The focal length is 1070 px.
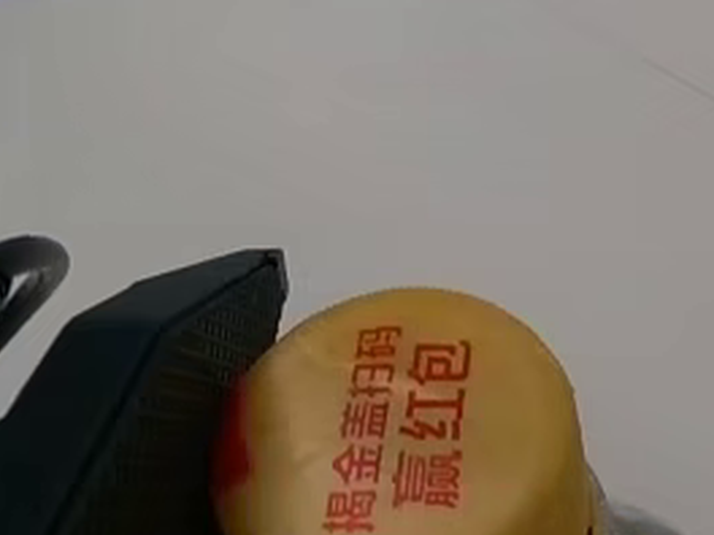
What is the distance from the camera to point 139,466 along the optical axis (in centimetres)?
7.3

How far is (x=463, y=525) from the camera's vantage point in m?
0.077

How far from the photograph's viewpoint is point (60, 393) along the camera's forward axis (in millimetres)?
74

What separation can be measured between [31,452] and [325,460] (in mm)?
23

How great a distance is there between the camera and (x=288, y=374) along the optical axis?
0.274ft

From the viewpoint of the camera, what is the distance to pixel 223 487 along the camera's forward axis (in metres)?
0.082

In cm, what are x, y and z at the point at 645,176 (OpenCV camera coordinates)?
(9.8, -3.1, 35.2)

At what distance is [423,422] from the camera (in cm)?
8.4

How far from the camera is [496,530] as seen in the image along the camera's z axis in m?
0.076

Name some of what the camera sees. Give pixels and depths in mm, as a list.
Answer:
- yellow cap (409, 466): 82 mm

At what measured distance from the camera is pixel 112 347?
78 mm

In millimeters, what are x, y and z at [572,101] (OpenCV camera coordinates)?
(82, -63, 395)
